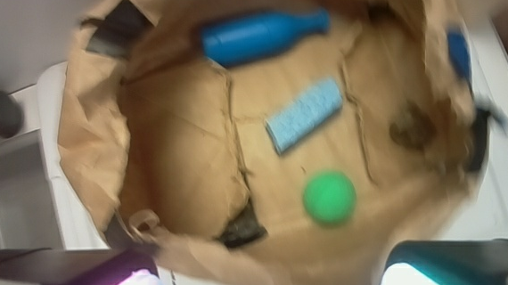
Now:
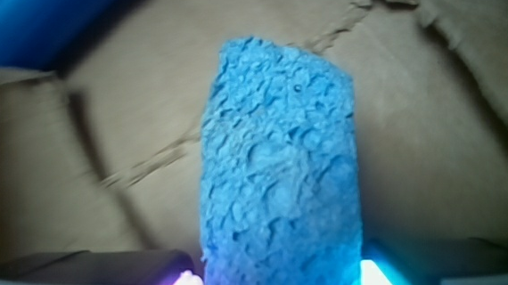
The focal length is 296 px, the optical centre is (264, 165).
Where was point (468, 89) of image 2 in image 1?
[370, 135]
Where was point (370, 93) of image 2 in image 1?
[337, 123]
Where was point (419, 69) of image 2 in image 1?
[357, 121]
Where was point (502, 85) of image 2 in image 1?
[382, 139]
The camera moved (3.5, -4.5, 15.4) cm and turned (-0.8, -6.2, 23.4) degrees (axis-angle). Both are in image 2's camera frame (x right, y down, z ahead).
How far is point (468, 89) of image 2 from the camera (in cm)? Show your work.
In image 1: (370, 135)
Lens distortion: too large to triangulate
Estimated depth ≈ 8.9 cm
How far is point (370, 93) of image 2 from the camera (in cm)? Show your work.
In image 1: (337, 123)
Lens distortion: small
Without the rotation = (337, 123) rotated by (0.8, 6.2, -23.4) degrees = (347, 85)
Shift in x = 347 - 370 = -23 px
Pixels from centre = 347 - 264 = 83 px
Depth = (focal length × move right - pixels from centre × move ahead) / shift = (296 × 3.5 - 83 × 15.4) / (-23) = (1036 - 1278.2) / (-23) = -242.2 / (-23) = 10.5 cm
